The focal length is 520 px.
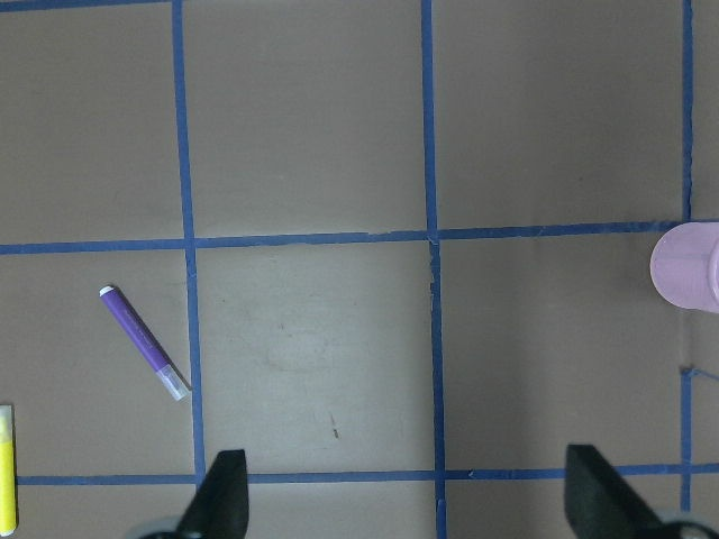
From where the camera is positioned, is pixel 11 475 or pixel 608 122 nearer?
pixel 608 122

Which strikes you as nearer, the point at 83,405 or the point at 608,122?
the point at 608,122

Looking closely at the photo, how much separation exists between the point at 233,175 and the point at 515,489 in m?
0.414

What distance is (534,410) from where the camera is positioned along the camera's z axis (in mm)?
508

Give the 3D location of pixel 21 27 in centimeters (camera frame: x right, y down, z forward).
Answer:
(-33.3, -23.5, 50.2)

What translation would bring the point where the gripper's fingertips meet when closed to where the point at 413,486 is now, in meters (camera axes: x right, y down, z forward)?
(0.037, 0.158, 0.356)

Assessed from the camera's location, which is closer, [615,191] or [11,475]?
[615,191]

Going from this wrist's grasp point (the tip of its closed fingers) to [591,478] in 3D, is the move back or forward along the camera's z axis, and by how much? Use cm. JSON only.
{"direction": "back", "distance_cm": 3.2}

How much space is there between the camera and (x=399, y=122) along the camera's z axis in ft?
1.626

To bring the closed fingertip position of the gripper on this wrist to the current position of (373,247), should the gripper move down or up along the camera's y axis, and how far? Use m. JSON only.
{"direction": "up", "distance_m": 0.079}

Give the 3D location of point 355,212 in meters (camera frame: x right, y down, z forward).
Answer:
(-0.009, -0.054, 0.502)

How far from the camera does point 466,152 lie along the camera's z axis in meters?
0.495

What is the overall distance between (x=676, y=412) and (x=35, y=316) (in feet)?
2.102

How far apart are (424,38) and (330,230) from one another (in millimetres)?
202

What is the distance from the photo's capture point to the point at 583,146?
1.611 feet

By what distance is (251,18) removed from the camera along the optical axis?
494 mm

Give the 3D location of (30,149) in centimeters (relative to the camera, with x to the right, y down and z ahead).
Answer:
(-32.8, -11.7, 50.9)

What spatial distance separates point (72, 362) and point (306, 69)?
372 mm

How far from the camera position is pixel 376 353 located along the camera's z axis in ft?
1.673

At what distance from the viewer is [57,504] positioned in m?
0.531

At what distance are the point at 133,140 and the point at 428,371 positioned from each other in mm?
365

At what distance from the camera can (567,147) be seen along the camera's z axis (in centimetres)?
49.1

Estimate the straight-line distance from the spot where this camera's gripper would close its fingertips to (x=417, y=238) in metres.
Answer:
0.354

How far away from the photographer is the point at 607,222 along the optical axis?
49.4cm

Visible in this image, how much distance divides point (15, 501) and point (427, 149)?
1.802ft
